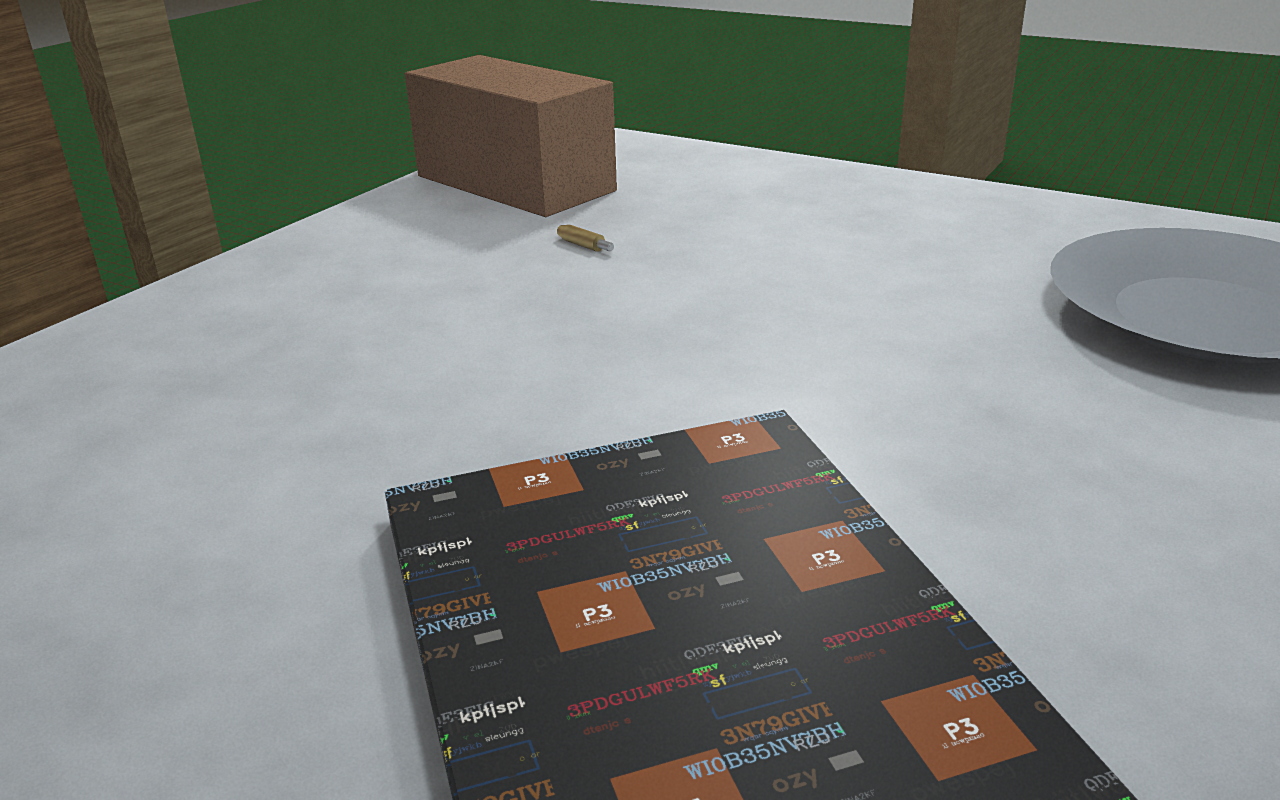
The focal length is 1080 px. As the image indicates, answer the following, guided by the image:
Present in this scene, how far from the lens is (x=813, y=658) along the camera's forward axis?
32.7 cm

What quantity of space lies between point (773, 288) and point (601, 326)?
105 millimetres

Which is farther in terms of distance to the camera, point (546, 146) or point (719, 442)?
point (546, 146)

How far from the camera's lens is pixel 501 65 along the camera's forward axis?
0.766 metres

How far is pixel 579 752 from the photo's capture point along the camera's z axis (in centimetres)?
29.8

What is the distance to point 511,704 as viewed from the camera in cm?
31.4

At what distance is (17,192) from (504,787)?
1.796 metres

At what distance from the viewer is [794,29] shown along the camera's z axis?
4.752 meters

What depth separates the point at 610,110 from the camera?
72.4 cm

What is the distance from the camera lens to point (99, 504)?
1.433ft

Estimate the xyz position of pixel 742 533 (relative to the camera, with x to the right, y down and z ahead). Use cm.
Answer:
(3.6, 4.7, 38.2)

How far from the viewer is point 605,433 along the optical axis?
0.474 meters

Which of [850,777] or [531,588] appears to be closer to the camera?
[850,777]

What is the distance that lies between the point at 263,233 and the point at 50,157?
0.958 meters

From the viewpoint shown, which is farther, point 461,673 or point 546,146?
point 546,146

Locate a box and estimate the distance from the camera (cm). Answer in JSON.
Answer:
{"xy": [514, 132], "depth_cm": 70.0}

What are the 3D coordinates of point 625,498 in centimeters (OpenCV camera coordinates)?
(-0.5, 3.7, 40.3)

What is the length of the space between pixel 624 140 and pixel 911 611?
59.4cm
